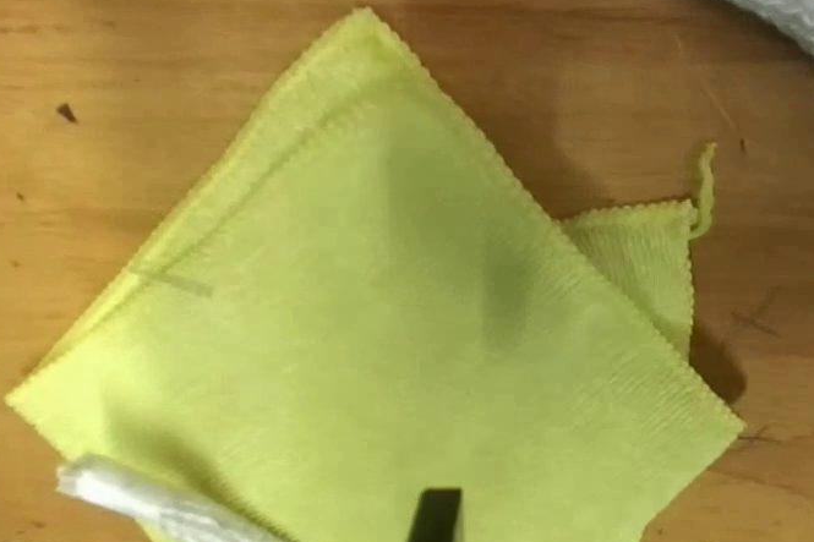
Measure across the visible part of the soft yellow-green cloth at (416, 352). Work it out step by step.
True size ≈ 14.3 cm
Edges: (176, 209), (666, 502)
Size in pixels = sqrt((666 - 176)^2 + (502 - 209)^2) = 571 px
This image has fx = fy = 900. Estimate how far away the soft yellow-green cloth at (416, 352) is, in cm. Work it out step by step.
Depth = focal length * true size / size in pixels = 900 * 14.3 / 571 = 22.5 cm
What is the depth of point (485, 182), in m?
0.193
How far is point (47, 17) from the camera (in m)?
0.196
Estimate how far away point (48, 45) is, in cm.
20.0
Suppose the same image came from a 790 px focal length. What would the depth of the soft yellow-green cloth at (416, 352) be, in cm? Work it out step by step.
Depth = focal length * true size / size in pixels = 790 * 14.3 / 571 = 19.8 cm
